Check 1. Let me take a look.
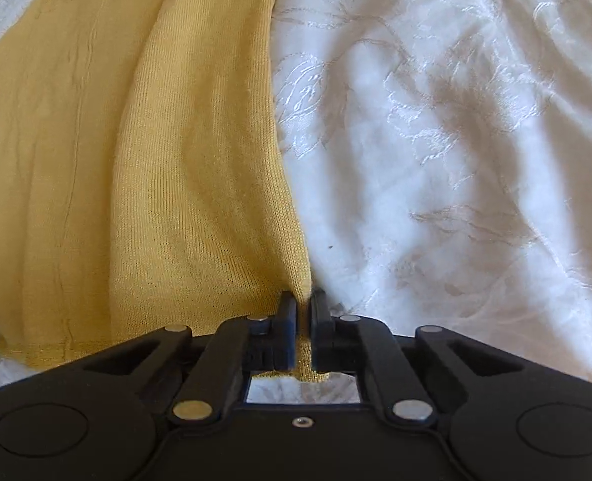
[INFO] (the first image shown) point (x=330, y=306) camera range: 14.8 centimeters
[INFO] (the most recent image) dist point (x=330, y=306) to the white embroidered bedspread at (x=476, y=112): 10.1 centimeters
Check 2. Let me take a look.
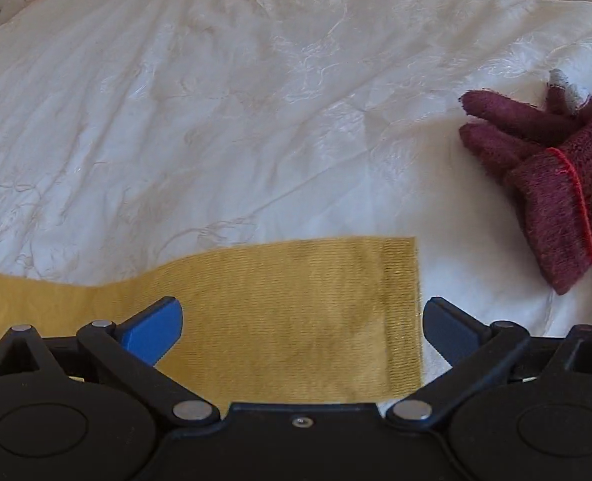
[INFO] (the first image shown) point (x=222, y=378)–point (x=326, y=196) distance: 10.1 centimeters
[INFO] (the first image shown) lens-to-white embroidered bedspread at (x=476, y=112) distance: 13.7 centimeters
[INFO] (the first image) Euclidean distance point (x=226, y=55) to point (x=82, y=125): 12.0 centimeters
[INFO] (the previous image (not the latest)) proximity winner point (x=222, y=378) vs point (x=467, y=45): point (x=222, y=378)
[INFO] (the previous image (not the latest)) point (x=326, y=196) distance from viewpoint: 15.5 centimeters
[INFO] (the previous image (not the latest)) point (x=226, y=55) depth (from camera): 18.6 centimeters
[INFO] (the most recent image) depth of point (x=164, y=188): 32.2 centimeters
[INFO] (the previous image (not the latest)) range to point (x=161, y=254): 15.2 centimeters
